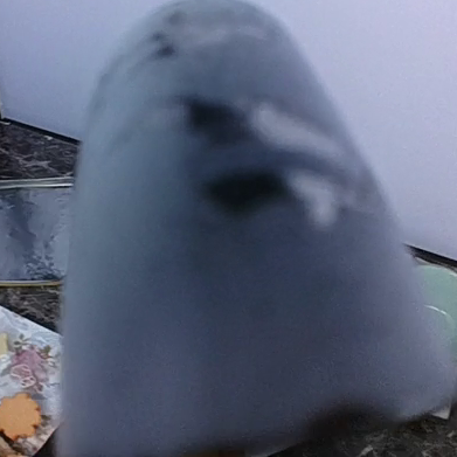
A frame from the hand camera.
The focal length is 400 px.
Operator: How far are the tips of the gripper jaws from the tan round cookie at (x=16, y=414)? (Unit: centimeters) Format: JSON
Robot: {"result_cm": 4.5}
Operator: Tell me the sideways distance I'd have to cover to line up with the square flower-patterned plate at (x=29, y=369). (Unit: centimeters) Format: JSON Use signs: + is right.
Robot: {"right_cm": -14.9}
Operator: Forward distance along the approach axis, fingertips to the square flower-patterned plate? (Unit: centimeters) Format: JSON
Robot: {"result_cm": 15.8}
